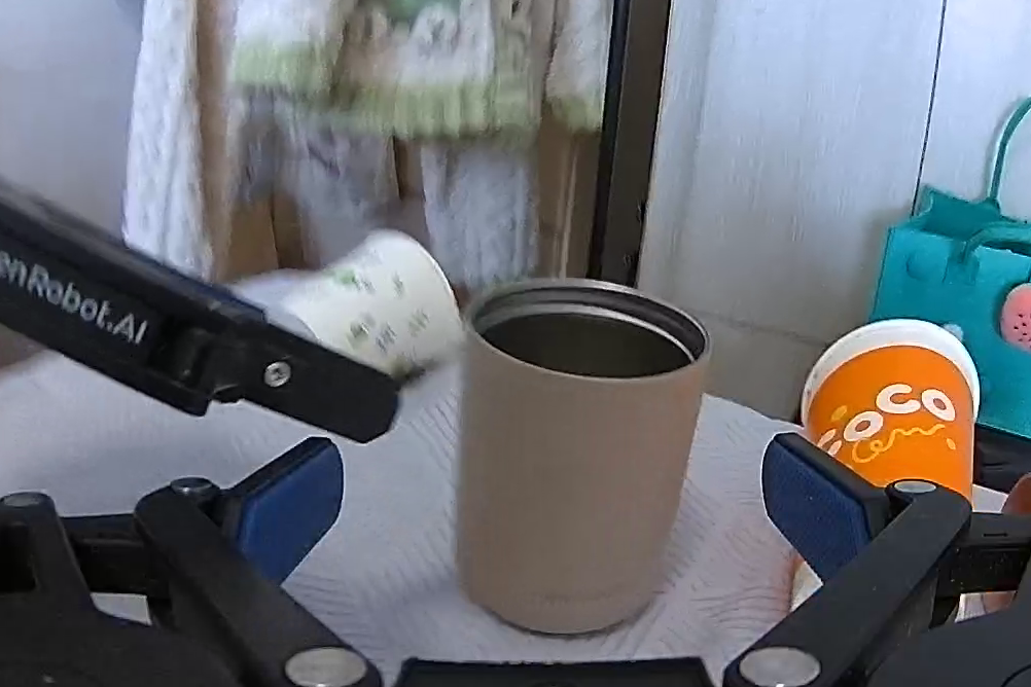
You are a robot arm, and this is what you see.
Input: The tan cup at column 532, row 404 — how wide is it in reality?
Output: 7.0 cm
Input: Given the orange paper cup at column 892, row 400 and the tan cup at column 532, row 404, return the one closer to the camera.
Output: The tan cup
Input: Give me the direct distance from the tan cup at column 532, row 404 to the orange paper cup at column 892, row 400.
Output: 15.2 cm
Input: length the tan cup at column 532, row 404 please
Output: 12.0 cm
